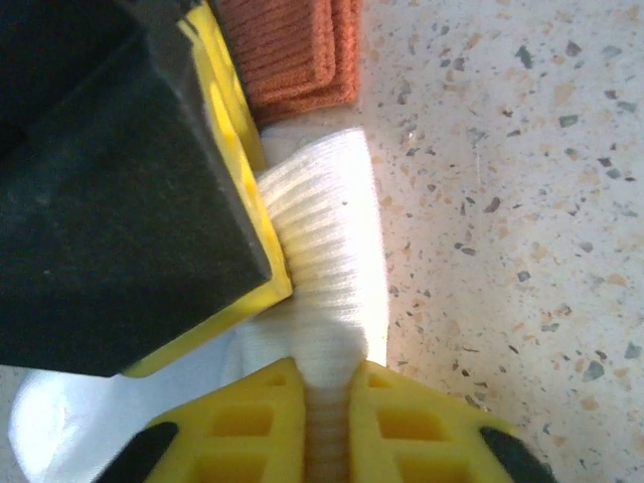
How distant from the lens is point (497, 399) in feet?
0.282

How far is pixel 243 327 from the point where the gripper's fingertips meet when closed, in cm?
2.7

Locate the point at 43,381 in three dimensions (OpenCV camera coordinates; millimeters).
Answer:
(-109, 55, 152)

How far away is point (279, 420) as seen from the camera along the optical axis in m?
0.065

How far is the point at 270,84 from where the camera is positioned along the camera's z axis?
0.112 metres

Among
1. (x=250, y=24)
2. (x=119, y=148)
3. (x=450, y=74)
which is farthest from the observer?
(x=250, y=24)

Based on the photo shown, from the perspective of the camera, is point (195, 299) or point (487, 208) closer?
point (195, 299)

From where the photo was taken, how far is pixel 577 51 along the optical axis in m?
0.082

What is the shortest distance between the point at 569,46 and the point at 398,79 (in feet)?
0.127

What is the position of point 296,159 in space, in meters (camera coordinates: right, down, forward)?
(-0.006, -0.019, 0.092)

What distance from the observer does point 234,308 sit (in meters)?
0.066

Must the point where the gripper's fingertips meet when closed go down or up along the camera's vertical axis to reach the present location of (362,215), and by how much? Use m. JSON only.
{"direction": "up", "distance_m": 0.040}

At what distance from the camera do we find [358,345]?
0.086 meters

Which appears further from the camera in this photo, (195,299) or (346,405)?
(346,405)

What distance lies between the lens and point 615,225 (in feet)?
0.252

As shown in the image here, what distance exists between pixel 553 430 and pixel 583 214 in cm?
4.5

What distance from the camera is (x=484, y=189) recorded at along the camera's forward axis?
0.297ft

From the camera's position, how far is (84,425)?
151 mm

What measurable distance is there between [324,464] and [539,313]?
2.21 inches

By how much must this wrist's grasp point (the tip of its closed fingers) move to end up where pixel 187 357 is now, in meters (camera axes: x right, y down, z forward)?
(-0.049, 0.007, 0.046)

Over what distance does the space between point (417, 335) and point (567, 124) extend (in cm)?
5.8

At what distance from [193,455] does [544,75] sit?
10.0 cm

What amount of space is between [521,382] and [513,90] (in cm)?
6.5

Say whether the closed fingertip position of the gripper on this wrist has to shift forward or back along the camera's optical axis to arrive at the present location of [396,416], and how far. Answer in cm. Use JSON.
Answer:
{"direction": "back", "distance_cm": 2.3}

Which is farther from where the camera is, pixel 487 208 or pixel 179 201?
pixel 487 208

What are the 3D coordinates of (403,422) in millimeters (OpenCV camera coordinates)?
(15, 33, 70)

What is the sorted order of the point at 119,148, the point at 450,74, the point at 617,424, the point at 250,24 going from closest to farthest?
1. the point at 119,148
2. the point at 617,424
3. the point at 450,74
4. the point at 250,24
